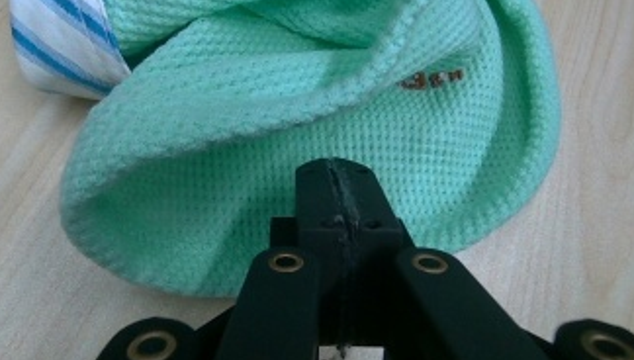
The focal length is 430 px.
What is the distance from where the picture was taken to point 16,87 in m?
0.113

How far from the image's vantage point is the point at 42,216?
10.3 cm

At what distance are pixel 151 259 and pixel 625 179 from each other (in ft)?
0.469

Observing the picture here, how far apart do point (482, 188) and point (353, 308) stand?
0.066 m

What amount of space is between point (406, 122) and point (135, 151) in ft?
0.235

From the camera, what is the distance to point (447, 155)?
0.391 ft

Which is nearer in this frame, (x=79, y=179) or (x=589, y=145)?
(x=79, y=179)

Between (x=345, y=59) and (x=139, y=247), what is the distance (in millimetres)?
53

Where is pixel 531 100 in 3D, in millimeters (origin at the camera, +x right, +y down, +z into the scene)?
(62, -23, 126)

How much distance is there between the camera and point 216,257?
0.090m

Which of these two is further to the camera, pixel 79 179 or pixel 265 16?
pixel 265 16

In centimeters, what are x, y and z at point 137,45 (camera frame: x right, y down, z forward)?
(-3.8, -2.9, 8.8)

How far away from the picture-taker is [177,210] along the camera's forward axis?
0.087 meters

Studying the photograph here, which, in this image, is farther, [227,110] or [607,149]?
[607,149]

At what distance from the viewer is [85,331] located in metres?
0.098

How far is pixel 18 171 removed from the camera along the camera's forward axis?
10.6 centimetres

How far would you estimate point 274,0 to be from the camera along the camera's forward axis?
0.096 metres

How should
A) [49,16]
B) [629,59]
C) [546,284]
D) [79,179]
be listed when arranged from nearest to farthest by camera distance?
[79,179] < [49,16] < [546,284] < [629,59]

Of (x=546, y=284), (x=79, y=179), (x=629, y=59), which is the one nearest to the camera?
(x=79, y=179)

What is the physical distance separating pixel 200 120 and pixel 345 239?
0.031 m

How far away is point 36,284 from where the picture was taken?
99 mm

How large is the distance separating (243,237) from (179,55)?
4.1 cm

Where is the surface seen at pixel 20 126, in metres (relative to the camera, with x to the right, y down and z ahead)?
(-0.080, -0.015, 0.109)
